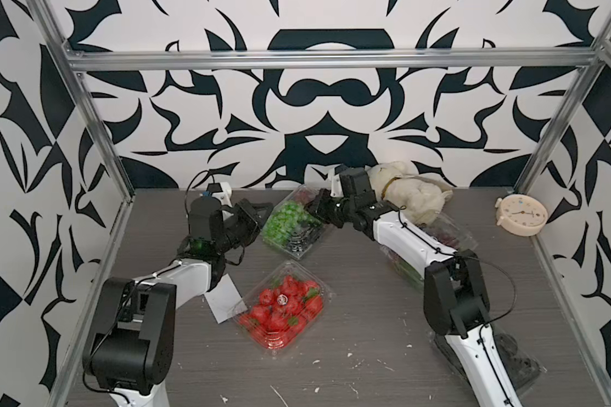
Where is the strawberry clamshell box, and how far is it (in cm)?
(292, 301), 91.4 cm
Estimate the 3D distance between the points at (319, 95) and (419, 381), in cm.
71.5
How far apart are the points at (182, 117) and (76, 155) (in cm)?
27.5
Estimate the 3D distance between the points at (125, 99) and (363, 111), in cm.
59.8
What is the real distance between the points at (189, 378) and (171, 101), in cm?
66.7
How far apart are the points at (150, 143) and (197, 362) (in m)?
0.615
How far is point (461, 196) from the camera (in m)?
1.184
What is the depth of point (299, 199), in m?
1.121
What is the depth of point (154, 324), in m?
0.517
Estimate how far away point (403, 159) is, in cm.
120.0
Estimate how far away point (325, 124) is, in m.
1.101
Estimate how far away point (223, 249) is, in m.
0.817
